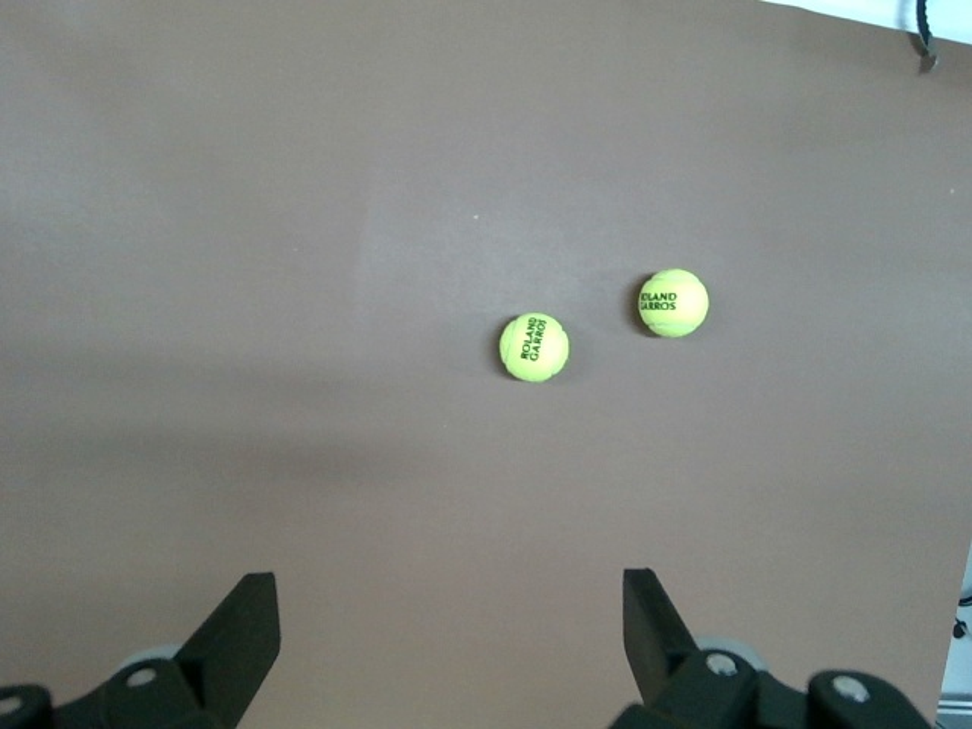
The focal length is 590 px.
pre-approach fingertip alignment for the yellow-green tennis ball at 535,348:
5.8 centimetres right, then 3.1 centimetres up
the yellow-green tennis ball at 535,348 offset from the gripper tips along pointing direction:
40.2 centimetres
